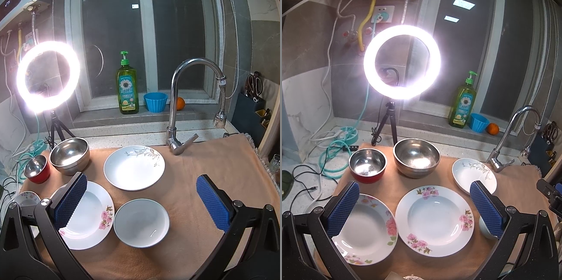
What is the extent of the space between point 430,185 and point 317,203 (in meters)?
0.348

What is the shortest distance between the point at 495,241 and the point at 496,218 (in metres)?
0.344

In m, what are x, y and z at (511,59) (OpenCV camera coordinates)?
(0.524, -0.463, 0.526)

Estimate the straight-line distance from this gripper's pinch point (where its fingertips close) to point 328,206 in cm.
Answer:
8.6

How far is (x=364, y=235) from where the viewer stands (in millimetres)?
221

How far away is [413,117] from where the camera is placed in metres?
0.637

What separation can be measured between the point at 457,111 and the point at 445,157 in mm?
223

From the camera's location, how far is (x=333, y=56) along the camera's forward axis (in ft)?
1.328

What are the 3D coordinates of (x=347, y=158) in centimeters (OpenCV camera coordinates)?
(-28.2, 7.1, 44.0)

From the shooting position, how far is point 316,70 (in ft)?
1.129

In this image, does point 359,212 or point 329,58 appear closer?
point 359,212

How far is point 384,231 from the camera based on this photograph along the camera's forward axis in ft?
0.773

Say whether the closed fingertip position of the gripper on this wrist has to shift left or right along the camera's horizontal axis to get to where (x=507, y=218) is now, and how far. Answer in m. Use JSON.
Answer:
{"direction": "right", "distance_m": 0.059}

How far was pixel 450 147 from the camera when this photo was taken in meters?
0.644

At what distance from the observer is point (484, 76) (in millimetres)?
580

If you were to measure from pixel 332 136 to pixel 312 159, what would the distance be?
13.0 centimetres

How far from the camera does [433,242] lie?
0.231m

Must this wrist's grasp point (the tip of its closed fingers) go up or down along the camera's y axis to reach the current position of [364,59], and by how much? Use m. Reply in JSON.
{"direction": "up", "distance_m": 0.271}

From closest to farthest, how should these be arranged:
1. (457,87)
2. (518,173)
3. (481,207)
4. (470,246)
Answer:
(481,207), (470,246), (518,173), (457,87)

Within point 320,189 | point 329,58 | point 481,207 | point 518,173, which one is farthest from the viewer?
point 518,173

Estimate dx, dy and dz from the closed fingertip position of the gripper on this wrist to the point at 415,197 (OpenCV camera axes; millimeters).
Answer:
(-8, 113, 192)

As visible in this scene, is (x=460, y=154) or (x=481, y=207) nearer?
(x=481, y=207)

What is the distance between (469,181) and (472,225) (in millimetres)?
181

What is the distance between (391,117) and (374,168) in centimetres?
19.5

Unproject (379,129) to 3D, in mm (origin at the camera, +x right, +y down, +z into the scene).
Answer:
(-163, -40, 486)

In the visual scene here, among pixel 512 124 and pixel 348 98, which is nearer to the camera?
pixel 512 124

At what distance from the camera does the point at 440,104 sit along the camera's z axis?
68.7 cm
